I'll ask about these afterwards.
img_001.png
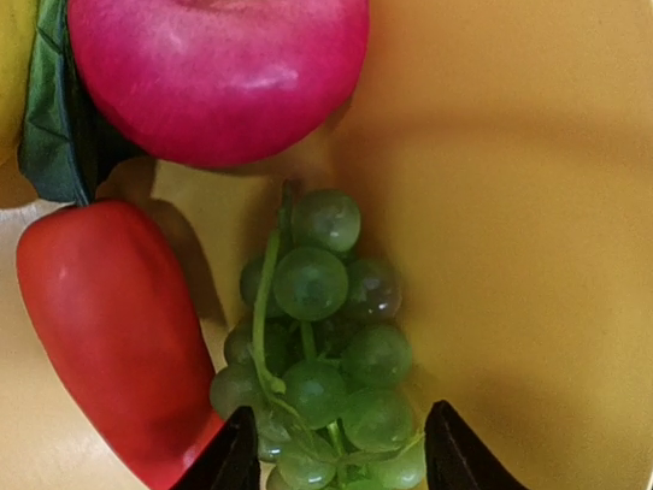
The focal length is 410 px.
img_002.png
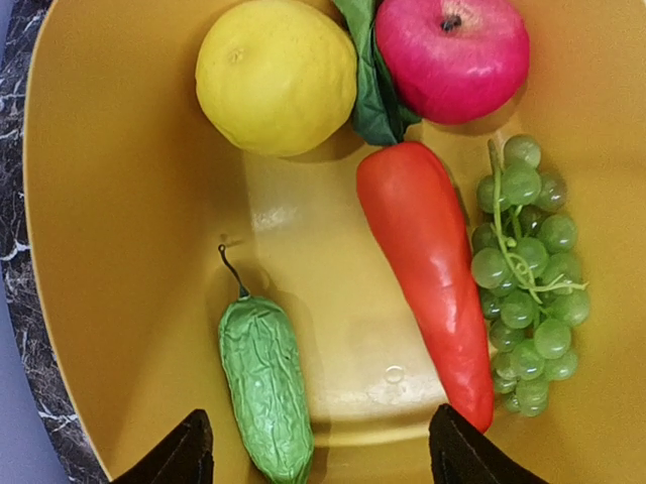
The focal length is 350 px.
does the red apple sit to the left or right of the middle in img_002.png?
Right
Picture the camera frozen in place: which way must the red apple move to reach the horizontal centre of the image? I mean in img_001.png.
Right
